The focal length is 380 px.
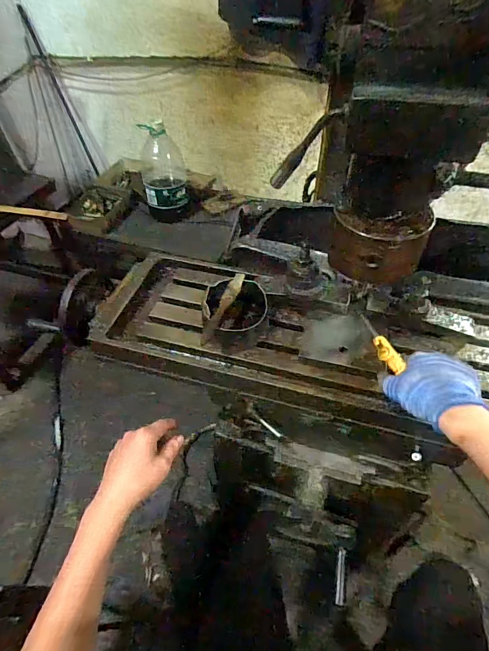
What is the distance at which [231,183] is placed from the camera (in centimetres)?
187.0

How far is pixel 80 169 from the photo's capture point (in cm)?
204.4

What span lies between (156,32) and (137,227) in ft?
2.454

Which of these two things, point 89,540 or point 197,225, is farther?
point 197,225

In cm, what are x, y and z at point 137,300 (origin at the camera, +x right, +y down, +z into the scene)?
(-19.4, -4.6, 68.8)

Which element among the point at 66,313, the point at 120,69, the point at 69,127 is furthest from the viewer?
the point at 69,127

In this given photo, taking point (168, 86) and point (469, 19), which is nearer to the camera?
point (469, 19)

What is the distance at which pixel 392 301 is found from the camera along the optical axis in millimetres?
594

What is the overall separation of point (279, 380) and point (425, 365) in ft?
0.689

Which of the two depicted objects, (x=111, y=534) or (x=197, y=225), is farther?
(x=197, y=225)

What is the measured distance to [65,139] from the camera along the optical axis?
1959 millimetres

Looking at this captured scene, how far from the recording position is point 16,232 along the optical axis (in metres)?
1.753

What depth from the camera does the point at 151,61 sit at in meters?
1.576

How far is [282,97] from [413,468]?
1.454 metres

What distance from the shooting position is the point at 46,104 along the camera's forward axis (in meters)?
1.837

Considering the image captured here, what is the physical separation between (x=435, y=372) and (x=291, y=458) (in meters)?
0.309

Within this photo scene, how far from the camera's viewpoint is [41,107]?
1.827 meters

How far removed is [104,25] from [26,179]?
2.280 ft

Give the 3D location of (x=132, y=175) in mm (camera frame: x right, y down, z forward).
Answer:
(-502, -669, 1686)

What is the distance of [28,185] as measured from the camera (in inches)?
61.26

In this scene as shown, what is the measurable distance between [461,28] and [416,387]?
13.73 inches

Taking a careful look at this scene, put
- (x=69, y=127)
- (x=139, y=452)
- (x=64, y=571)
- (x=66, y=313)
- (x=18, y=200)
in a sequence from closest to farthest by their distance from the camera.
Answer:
(x=64, y=571) < (x=139, y=452) < (x=66, y=313) < (x=18, y=200) < (x=69, y=127)

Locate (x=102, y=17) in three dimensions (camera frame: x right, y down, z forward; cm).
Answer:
(-56.3, -122.1, 149.7)
